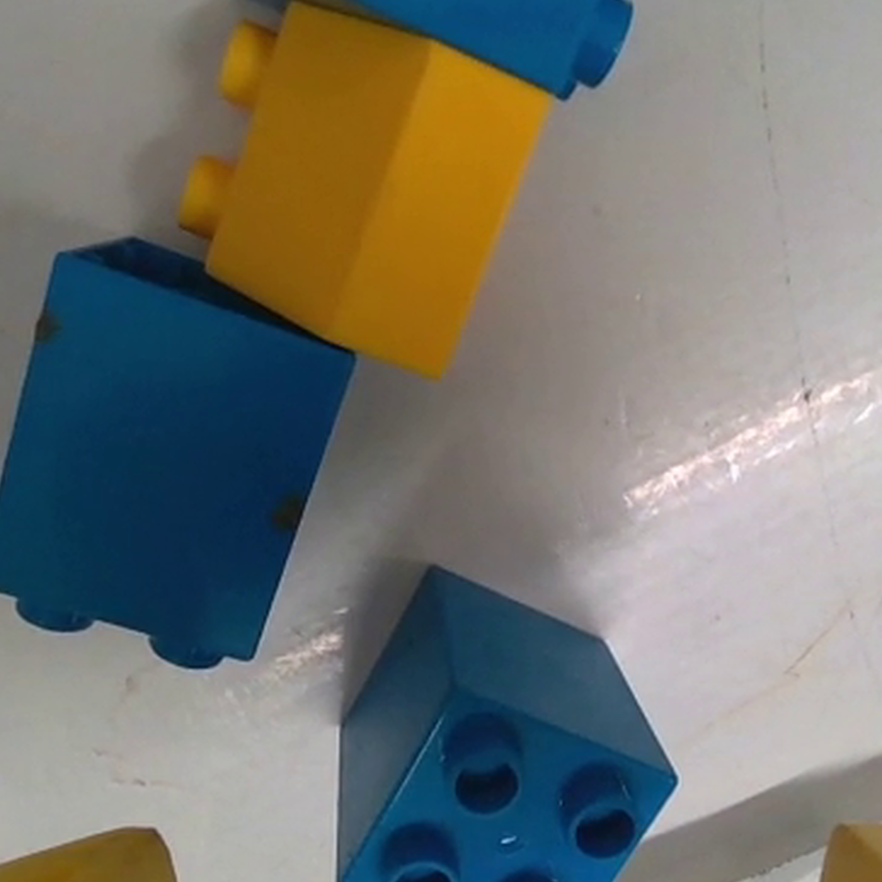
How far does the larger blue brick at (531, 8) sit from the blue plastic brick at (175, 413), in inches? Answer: My estimate is 2.1 in.
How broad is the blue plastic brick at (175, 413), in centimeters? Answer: Somewhere near 3.1 cm.
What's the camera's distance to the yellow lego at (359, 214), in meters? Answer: 0.098 m, roughly.
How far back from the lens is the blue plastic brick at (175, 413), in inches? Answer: 4.0 in.
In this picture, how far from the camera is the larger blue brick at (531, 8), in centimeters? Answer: About 9.2 cm.
